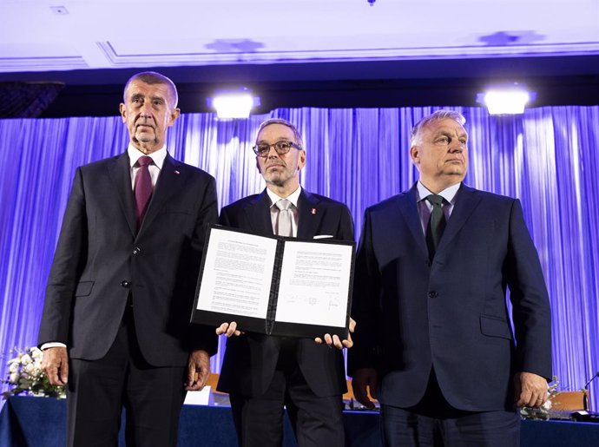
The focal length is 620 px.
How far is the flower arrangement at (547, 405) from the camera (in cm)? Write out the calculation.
Opposite edges: (521, 417), (558, 381)
Real size ~ 22.2 cm
Apparent size = sqrt((558 - 521)**2 + (417 - 381)**2) = 52 px
Depth = focal length * real size / apparent size = 620 * 22.2 / 52 = 264.7 cm
